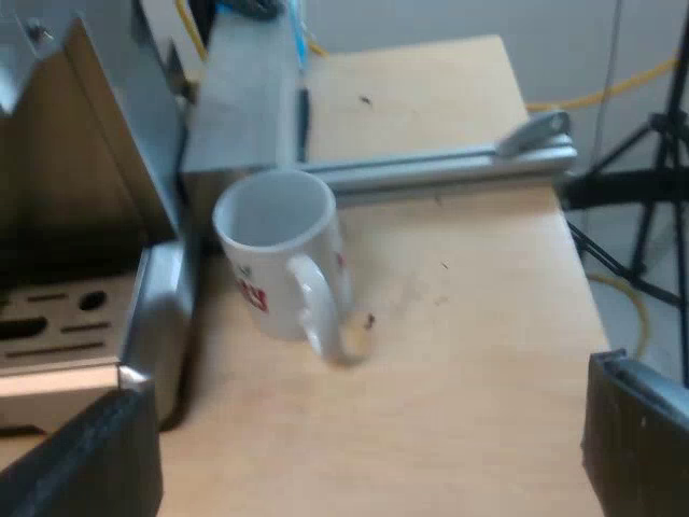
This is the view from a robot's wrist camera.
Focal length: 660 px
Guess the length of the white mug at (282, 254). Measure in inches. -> I'd put the white mug at (282, 254) at 4.8 in.
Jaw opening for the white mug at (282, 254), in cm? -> roughly 7.7 cm
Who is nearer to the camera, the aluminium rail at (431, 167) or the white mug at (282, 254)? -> The white mug is nearer.
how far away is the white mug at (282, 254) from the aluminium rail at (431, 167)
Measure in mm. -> About 195 mm.
